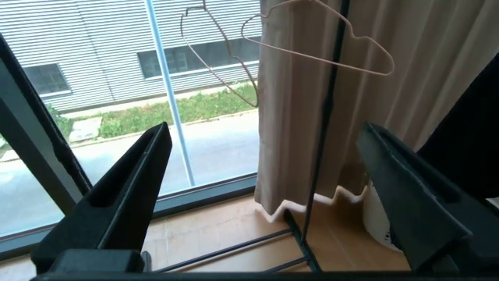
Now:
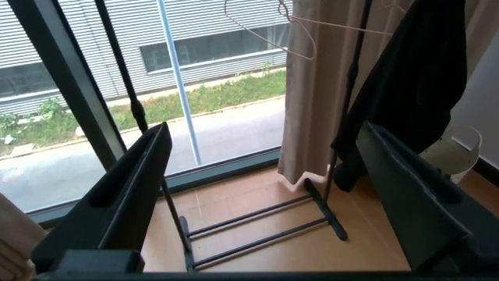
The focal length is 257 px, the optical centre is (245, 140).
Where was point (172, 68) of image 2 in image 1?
[163, 75]
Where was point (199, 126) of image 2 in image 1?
[193, 134]
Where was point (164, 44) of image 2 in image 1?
[155, 51]
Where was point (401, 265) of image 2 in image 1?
out of view
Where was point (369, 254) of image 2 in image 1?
out of view
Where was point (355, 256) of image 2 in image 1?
out of view
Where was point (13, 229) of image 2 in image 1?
out of view
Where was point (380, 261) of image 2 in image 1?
out of view
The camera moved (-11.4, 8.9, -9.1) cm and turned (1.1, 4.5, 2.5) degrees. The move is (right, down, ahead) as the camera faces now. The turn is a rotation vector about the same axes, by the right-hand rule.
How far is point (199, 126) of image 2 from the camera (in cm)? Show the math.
In image 1: (193, 134)
Lens distortion: small
Without the rotation = (193, 134) rotated by (-1.1, -4.5, -2.5) degrees = (172, 142)
Disparity in x = 172 - 199 = -27 px
Pixels from centre = 172 - 245 = -73 px
Depth = (focal length * move right - pixels from centre * move ahead) / disparity = (257 * (-11.4) - (-73) * (-9.1)) / (-27) = (-2929.8 - 664.3) / (-27) = -3594.1 / (-27) = 133.1 cm
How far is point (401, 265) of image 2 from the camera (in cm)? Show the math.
In image 1: out of view, so can't triangulate
Estimated depth: about 111.8 cm
